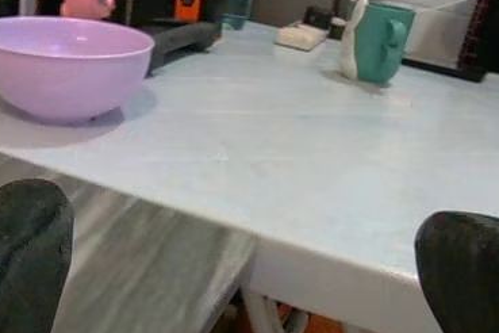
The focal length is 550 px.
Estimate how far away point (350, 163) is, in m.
0.449
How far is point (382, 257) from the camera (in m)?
0.316
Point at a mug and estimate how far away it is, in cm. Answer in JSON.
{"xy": [383, 30], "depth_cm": 66.9}
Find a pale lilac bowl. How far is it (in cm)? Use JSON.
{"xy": [93, 76], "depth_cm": 40.9}
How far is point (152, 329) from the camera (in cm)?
23.4
